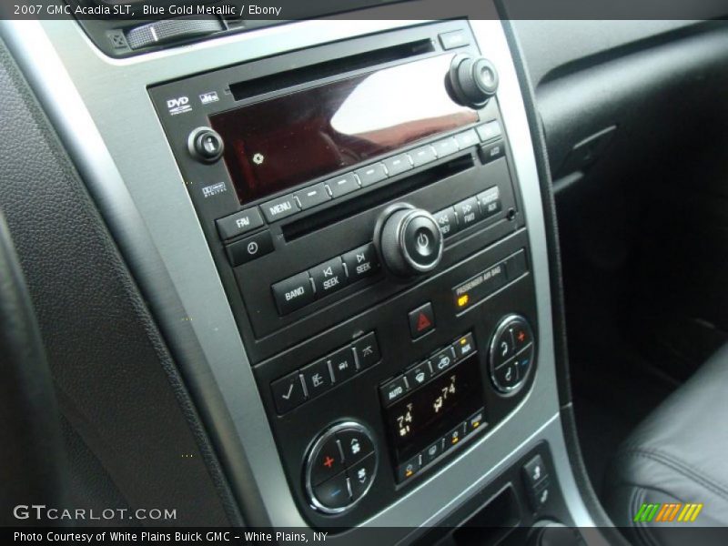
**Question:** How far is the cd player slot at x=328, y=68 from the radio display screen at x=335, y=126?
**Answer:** 3.4 cm.

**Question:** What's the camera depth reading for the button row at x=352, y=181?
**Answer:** 63.3 cm.

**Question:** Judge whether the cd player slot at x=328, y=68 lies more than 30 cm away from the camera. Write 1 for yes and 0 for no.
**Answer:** 1

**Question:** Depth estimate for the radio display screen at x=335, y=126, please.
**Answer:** 63.5 cm.

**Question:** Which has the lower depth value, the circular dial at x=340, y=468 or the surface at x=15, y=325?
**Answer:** The surface at x=15, y=325.

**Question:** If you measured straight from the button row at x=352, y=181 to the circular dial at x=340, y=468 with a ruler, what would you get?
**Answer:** 16.6 cm.

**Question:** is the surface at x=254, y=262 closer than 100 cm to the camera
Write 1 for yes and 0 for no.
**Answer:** 1

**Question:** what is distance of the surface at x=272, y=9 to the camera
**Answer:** 61.7 cm.

